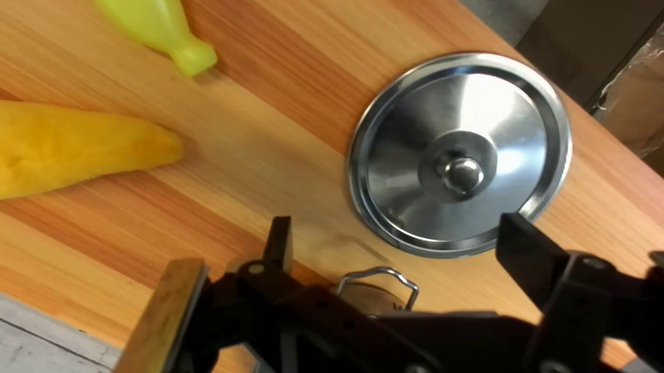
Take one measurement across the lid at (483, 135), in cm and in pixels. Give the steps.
Physical size: about 10.2 cm
Edge pixels: (362, 221), (552, 87)
Size in pixels = sqrt((552 - 362)^2 + (221 - 87)^2) = 232 px
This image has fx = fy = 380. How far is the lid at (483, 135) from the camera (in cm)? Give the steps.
Distance = focal length * physical size / size in pixels = 380 * 10.2 / 232 = 16.7 cm
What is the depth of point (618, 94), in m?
0.734
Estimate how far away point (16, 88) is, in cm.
16.6
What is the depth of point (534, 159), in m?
0.177
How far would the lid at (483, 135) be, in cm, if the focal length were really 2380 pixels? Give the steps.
Distance = focal length * physical size / size in pixels = 2380 * 10.2 / 232 = 104.6 cm
